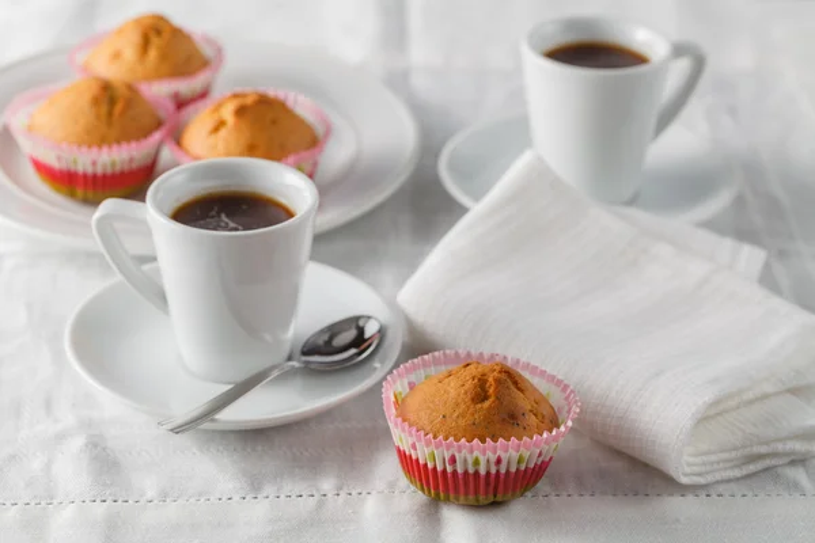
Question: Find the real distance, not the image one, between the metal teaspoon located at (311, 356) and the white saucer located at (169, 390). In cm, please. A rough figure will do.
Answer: 6 centimetres

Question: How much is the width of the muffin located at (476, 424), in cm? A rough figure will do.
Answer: 6 centimetres

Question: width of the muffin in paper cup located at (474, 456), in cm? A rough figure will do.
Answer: 6 centimetres

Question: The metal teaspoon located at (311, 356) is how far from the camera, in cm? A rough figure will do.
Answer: 69 centimetres

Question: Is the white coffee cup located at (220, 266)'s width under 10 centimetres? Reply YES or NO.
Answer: YES

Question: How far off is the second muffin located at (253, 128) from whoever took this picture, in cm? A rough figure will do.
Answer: 81 centimetres

